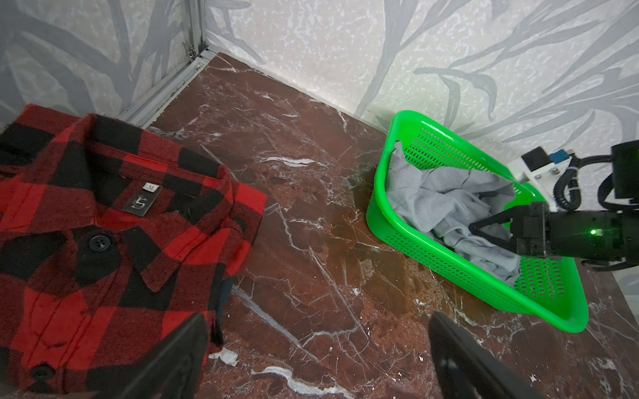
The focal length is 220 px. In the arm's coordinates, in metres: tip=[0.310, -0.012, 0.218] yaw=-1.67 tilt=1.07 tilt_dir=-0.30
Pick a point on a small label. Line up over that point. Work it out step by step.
Small label: pixel (140, 201)
Going straight down, the gripper lands at: (254, 344)
Offset right in the image: about -0.130 m
Offset up in the image: about 0.108 m
Image right, in the arm's axes = (cos(yaw), sin(yaw)) = (cos(-1.67), sin(-1.67)) = (-0.099, -0.995)
Image up, in the arm's axes = (-sin(yaw), cos(yaw)) = (0.995, -0.099)
Move = offset right * image right + offset up * image up = -0.130 * (-0.099, -0.995) + 0.108 * (0.995, -0.099) = (0.120, 0.119) m
New position = tip + move = (0.310, -0.012) + (0.120, 0.119) = (0.430, 0.107) m
Distance to move = sqrt(0.120^2 + 0.119^2) = 0.169 m
Lined up before moving (within 0.02 m)? 0.169 >= 0.02, so no
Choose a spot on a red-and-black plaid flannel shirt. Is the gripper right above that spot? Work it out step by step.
Red-and-black plaid flannel shirt: pixel (92, 306)
Going straight down, the gripper lands at: (254, 344)
Offset right in the image: about -0.129 m
Offset up in the image: about 0.020 m
Image right, in the arm's axes = (cos(yaw), sin(yaw)) = (cos(-1.67), sin(-1.67)) = (-0.099, -0.995)
Image up, in the arm's axes = (-sin(yaw), cos(yaw)) = (0.995, -0.099)
Move = offset right * image right + offset up * image up = -0.129 * (-0.099, -0.995) + 0.020 * (0.995, -0.099) = (0.033, 0.126) m
New position = tip + move = (0.310, -0.012) + (0.033, 0.126) = (0.343, 0.114) m
Distance to move = sqrt(0.033^2 + 0.126^2) = 0.130 m
Lined up (within 0.02 m)? 0.130 >= 0.02, so no
